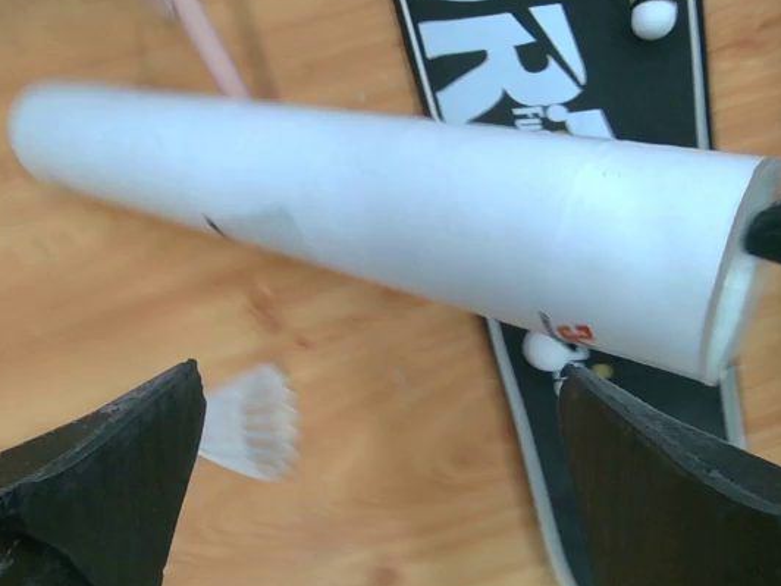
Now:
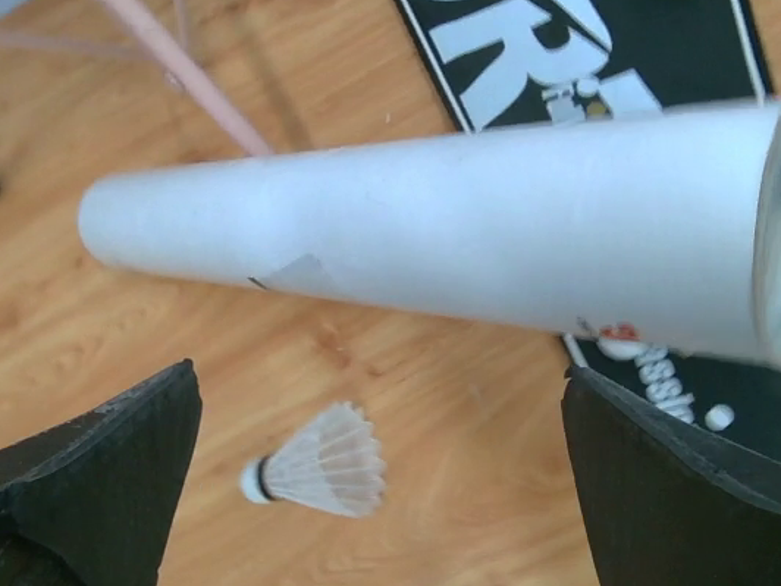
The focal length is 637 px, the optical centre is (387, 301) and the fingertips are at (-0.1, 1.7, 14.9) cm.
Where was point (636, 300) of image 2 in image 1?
[602, 305]
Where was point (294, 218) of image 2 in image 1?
[272, 168]
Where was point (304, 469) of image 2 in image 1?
[220, 427]
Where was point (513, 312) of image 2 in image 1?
[483, 296]
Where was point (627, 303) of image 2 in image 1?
[593, 306]
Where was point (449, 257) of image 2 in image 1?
[434, 233]
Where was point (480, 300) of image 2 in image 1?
[454, 279]
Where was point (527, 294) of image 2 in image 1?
[502, 281]
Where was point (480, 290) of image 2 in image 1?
[457, 269]
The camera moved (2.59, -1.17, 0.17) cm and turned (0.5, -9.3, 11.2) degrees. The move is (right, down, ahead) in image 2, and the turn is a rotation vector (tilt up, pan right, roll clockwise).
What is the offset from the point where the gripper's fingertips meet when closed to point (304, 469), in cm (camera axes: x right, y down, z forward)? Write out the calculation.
In image 1: (220, 427)
Lens distortion: small
Corrected for the turn = (220, 427) rotated by (-0.5, 9.3, -11.2) degrees = (353, 449)
Disparity in x = 353 − 304 = 49 px
Pixels from centre = 353 − 387 = -34 px
Depth = (focal length × move right − pixels from centre × move ahead) / disparity = (637 × 2.59 − (-34) × 0.17) / 49 = (1649.83 − (-5.78)) / 49 = 1655.61 / 49 = 33.8 cm
Right of the camera = (x − centre x) × depth / focal length = (304 − 387) × 33.8 / 637 = -4.4 cm
Down from the camera = (y − centre y) × depth / focal length = (469 − 301) × 33.8 / 637 = 8.9 cm
From the fingertips = (right, down, depth) − fingertips = (-4.4, 8.9, 33.8) − (-0.1, 1.7, 14.9) = (-4.3, 7.2, 18.9) cm
Is that point where the fingertips would close? no
